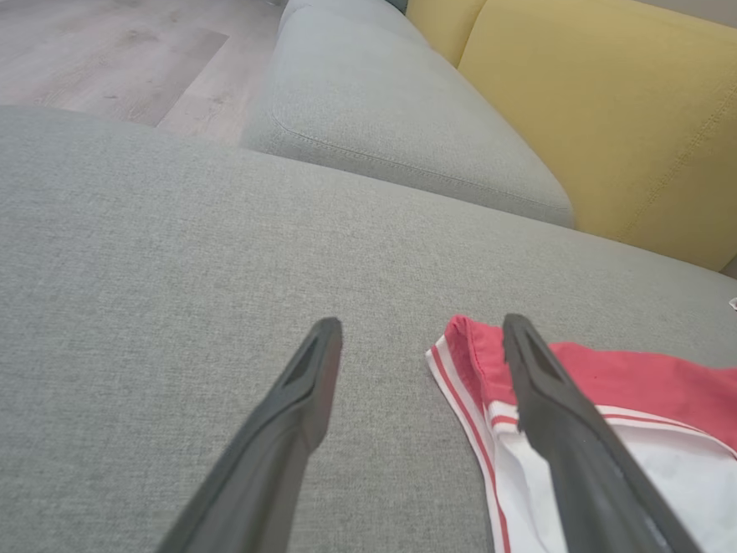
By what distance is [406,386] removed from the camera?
21.9 cm

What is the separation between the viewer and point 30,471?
0.505 ft

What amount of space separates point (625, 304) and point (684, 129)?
422mm

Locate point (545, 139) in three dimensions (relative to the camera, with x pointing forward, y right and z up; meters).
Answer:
(0.890, 0.399, 0.311)

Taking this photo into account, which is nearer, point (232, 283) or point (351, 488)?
point (351, 488)

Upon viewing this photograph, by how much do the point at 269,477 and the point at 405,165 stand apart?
1.878ft

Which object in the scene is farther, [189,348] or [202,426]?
[189,348]

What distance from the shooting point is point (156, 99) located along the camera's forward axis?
132.1cm

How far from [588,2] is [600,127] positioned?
1.244 feet

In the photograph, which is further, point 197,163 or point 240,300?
point 197,163

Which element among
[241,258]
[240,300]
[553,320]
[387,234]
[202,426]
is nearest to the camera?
[202,426]

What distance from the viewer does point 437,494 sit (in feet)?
0.593

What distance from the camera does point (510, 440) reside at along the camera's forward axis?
18.5 cm

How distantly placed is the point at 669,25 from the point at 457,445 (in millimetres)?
852

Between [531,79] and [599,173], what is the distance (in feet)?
1.353

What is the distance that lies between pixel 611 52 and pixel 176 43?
172.1 centimetres

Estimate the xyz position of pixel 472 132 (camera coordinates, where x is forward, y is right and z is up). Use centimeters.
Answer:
(71.5, 18.3, 25.5)

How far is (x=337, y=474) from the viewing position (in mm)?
177

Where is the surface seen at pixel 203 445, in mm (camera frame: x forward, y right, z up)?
(174, -68, -70)

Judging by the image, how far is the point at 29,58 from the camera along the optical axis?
1.299 meters

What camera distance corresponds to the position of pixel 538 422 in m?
0.078

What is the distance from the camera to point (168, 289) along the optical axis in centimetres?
23.2

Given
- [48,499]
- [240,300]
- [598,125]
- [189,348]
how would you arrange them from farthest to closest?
1. [598,125]
2. [240,300]
3. [189,348]
4. [48,499]
